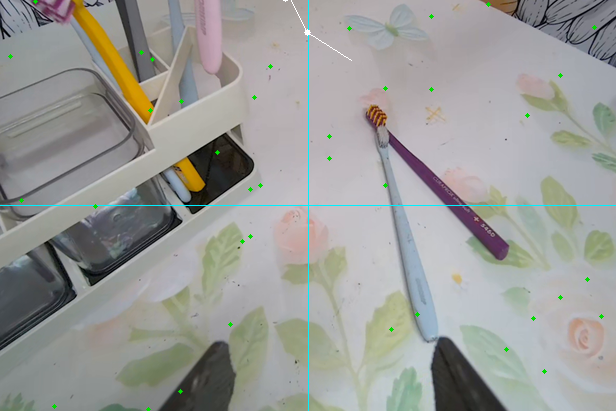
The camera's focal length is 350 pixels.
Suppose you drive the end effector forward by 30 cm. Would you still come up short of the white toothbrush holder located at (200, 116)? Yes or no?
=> No.
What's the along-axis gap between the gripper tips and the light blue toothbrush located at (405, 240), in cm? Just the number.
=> 16.8
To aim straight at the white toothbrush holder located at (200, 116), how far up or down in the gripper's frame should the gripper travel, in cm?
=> up: 1.3
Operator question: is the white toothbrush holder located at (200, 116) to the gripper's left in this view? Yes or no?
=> Yes.
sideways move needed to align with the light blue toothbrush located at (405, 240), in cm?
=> right: 5.8
